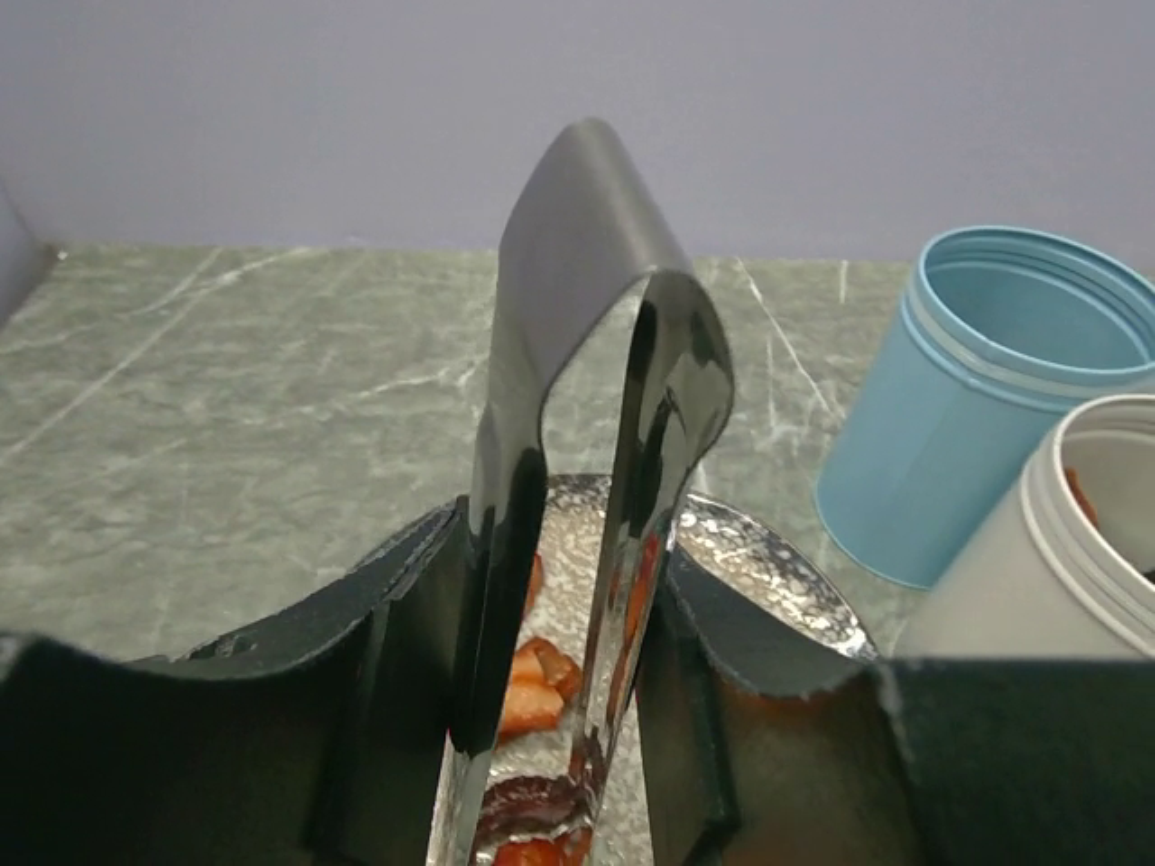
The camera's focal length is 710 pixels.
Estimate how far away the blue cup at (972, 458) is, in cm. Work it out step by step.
True size: about 18.3 cm
Endpoints: (914, 587), (1072, 242)
Size in pixels = sqrt((1072 - 914)^2 + (587 - 242)^2) = 379 px
Distance = focal length * true size / size in pixels = 710 * 18.3 / 379 = 34.3 cm
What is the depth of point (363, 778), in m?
0.077
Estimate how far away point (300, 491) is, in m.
0.400
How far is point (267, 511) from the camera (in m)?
0.389
